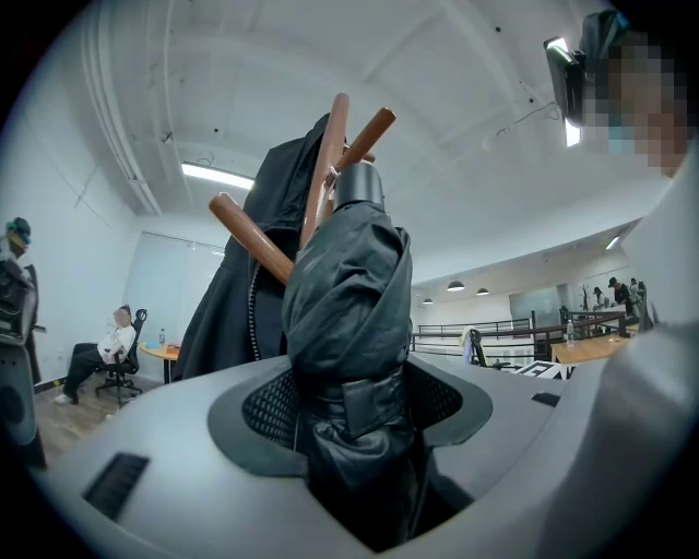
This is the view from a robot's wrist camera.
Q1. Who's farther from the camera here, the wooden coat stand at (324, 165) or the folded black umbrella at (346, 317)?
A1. The wooden coat stand.

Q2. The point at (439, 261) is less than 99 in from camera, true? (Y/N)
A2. N.

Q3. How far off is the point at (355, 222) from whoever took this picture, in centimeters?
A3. Around 9.7 cm.

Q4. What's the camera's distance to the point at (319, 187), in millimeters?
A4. Around 158 mm.

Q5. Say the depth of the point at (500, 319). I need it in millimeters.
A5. Around 4410 mm.

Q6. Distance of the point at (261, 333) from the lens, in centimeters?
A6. Around 12.1 cm.

